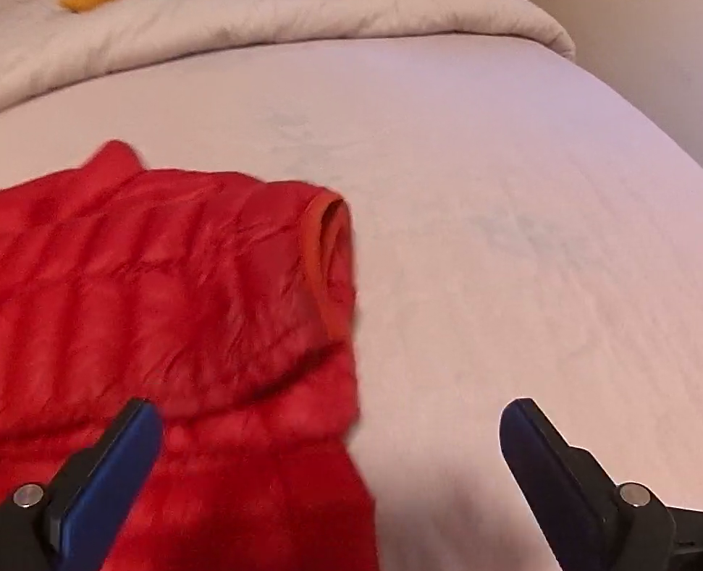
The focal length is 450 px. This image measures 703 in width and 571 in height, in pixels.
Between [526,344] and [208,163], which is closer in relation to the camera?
[526,344]

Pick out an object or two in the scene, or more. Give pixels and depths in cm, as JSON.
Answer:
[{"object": "rolled grey duvet", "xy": [161, 50], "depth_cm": 53.8}]

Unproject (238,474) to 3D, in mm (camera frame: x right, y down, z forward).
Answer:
(-51, 86, 187)

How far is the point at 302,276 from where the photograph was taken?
229 mm

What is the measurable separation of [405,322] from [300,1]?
0.545 meters

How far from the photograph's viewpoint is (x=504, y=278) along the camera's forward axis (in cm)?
33.5

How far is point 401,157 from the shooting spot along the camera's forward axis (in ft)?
1.390

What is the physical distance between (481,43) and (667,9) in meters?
0.501

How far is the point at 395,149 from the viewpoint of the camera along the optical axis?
43.1cm

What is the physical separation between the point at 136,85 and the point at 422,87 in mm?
381

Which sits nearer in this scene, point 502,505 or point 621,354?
point 502,505

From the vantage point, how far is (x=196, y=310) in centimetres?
21.5

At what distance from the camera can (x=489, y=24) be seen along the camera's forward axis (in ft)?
2.106

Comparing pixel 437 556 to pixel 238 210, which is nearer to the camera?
pixel 437 556

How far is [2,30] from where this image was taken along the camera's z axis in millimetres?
583

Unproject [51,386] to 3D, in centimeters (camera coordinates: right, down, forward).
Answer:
(-14.2, 4.9, 17.5)

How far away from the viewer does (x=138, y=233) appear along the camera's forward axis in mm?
243

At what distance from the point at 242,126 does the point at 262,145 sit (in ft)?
0.153
